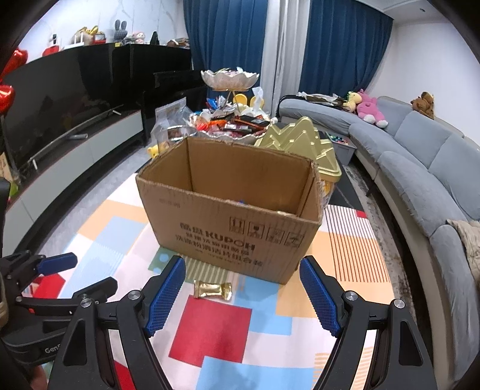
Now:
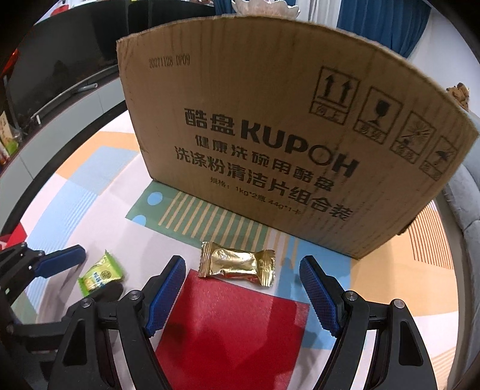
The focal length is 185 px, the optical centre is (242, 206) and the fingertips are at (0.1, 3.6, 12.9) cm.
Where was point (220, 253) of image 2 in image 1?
[203, 285]
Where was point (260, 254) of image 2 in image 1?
[223, 285]
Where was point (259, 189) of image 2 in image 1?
[218, 254]
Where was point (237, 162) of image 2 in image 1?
[206, 244]
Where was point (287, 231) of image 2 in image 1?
[238, 272]
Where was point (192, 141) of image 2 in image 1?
[184, 234]
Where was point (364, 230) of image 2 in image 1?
[274, 270]
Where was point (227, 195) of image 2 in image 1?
[204, 256]
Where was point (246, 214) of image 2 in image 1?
[215, 264]
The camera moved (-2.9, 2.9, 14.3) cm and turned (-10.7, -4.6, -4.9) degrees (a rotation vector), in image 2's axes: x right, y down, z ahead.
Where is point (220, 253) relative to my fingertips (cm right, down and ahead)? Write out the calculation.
Same point in image 1: (203, 285)
Lens distortion: too large to triangulate
Estimated depth ≈ 13.4 cm
Right of the camera = (x - centre x) · depth / focal length = (220 - 242) · 13.4 / 185 = -1.6 cm
Down from the camera = (y - centre y) · depth / focal length = (253 - 206) · 13.4 / 185 = 3.4 cm
Offset = (right, down, depth) - fingertips = (-1.6, 3.4, 13.4) - (0.1, 3.6, 12.9) = (-1.7, -0.2, 0.5) cm
Between the fingers? maybe
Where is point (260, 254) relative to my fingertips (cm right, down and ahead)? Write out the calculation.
Same point in image 1: (223, 285)
Lens distortion: too large to triangulate
Estimated depth ≈ 13.6 cm
Right of the camera = (x - centre x) · depth / focal length = (260 - 242) · 13.6 / 185 = 1.3 cm
Down from the camera = (y - centre y) · depth / focal length = (254 - 206) · 13.6 / 185 = 3.5 cm
Offset = (right, down, depth) - fingertips = (1.3, 3.5, 13.6) - (0.1, 3.6, 12.9) = (1.2, -0.1, 0.7) cm
Between the fingers? maybe
